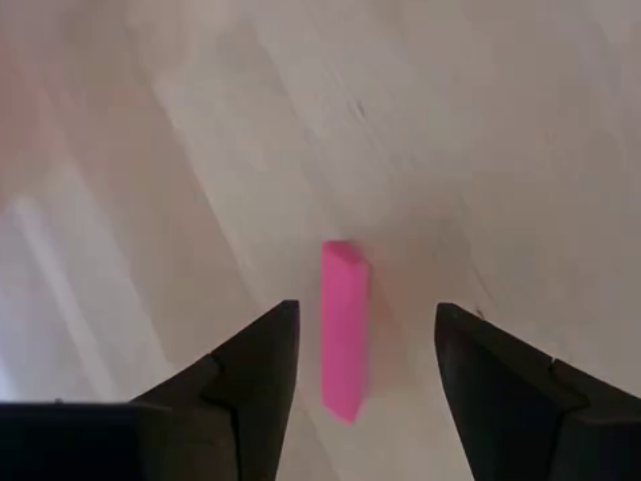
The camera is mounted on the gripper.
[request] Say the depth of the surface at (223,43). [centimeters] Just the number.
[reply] 16.0
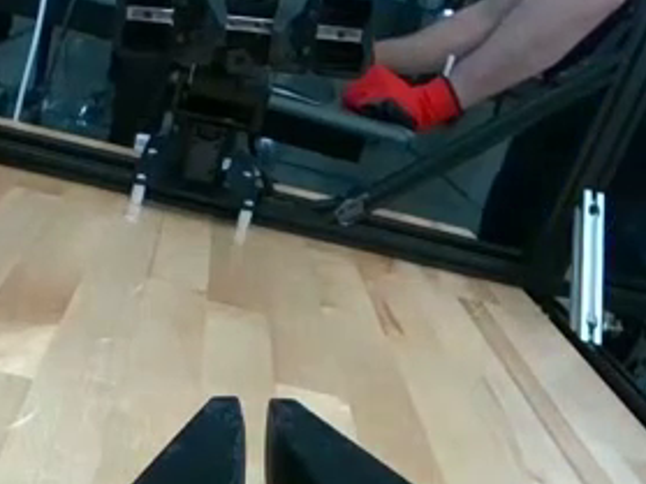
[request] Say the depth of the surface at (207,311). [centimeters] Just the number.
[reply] 53.6
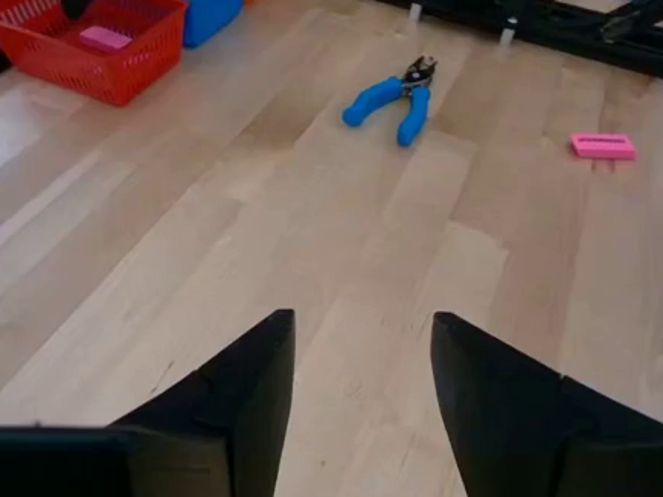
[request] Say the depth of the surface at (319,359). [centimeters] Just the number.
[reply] 29.5
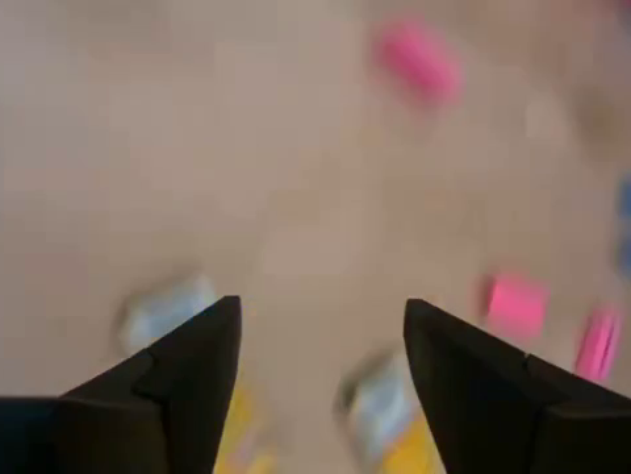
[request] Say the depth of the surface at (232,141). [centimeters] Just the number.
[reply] 20.4
